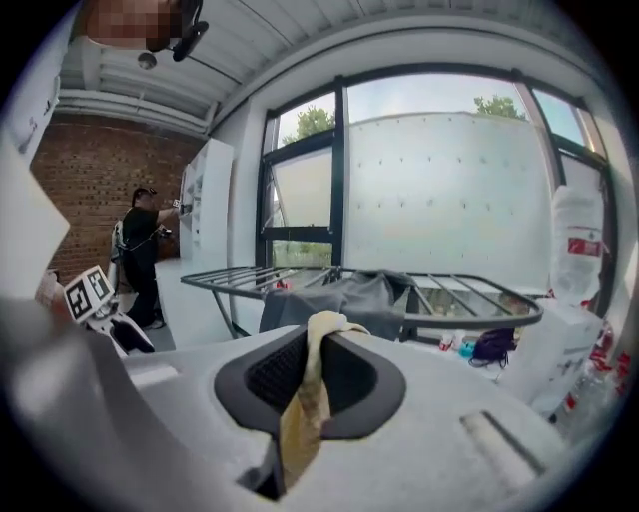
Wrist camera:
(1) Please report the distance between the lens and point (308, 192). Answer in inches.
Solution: ~52.7in
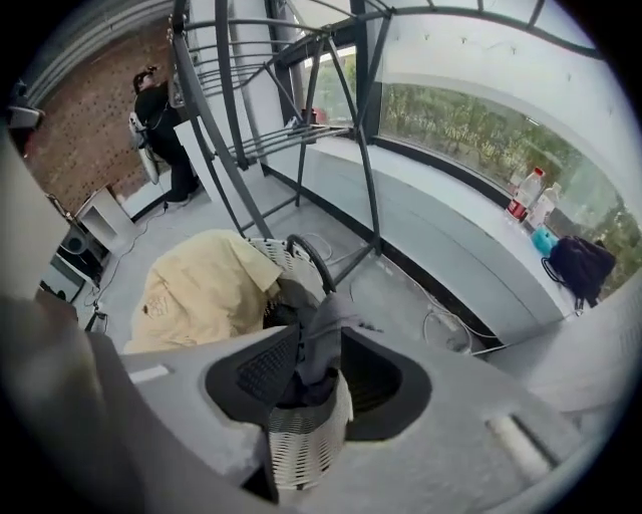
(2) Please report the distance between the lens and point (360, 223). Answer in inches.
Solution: ~30.3in
